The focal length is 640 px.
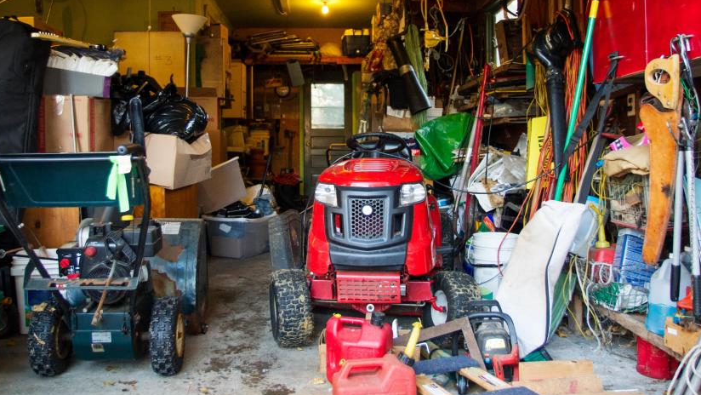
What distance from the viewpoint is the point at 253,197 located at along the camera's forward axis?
7074 millimetres

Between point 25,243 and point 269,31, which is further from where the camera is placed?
point 269,31

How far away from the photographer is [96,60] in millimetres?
4440

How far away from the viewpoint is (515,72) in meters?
4.85

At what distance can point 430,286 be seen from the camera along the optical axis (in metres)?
3.28

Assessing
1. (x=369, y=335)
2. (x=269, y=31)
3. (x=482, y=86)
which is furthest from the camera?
(x=269, y=31)

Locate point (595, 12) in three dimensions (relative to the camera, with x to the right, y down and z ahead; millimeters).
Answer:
(1305, -990, 3421)

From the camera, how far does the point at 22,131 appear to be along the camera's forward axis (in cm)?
394

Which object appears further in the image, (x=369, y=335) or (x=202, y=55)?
(x=202, y=55)

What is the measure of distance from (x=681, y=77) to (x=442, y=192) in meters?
3.18

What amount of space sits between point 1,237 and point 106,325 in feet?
5.16

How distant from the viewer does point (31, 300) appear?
3355 millimetres

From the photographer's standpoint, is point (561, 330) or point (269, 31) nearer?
point (561, 330)

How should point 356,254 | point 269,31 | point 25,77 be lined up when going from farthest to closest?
point 269,31 → point 25,77 → point 356,254

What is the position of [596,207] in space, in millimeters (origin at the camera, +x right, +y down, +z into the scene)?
(1253, 48, 3305)

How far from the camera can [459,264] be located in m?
4.24

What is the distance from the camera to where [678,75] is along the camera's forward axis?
2.46 meters

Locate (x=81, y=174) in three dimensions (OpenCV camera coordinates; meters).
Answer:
(-1.12, -0.10, 2.63)

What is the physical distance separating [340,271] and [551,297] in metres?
1.04

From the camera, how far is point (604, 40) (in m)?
3.37

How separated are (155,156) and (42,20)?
4037mm

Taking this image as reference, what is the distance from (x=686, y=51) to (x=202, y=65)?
608 cm

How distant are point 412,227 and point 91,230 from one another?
153cm
